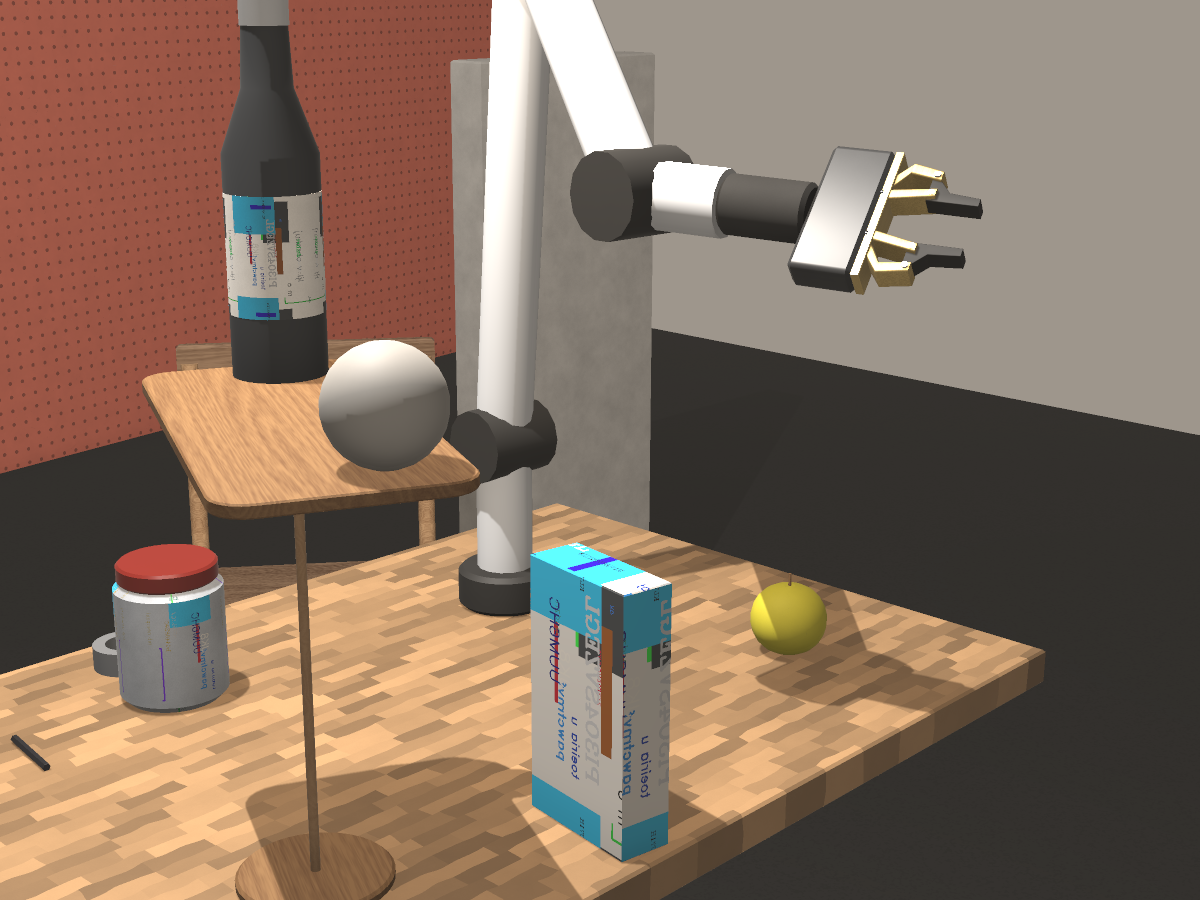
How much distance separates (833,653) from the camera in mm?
1405

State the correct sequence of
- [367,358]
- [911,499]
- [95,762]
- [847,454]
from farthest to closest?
[847,454], [911,499], [95,762], [367,358]

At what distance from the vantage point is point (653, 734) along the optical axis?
42.14 inches

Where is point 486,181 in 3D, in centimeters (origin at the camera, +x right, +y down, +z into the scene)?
(-9.2, -21.9, 139.6)

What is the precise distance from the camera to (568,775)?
1.109 meters

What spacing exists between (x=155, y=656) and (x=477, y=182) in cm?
195.0

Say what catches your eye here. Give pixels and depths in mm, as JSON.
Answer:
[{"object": "box", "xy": [601, 698], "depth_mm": 1065}]

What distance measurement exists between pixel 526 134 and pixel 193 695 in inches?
19.95

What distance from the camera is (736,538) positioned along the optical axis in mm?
4494

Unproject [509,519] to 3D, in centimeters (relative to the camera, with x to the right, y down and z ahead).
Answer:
(-7.8, 6.0, 147.2)

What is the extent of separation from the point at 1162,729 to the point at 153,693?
2581 mm

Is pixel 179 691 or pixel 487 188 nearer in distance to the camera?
pixel 179 691

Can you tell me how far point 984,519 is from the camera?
4655mm

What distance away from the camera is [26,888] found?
104.6 centimetres

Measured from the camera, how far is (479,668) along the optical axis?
4.504 feet

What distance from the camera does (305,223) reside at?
3.419 feet

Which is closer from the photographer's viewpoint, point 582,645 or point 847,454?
point 582,645

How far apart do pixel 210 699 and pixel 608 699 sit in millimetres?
385
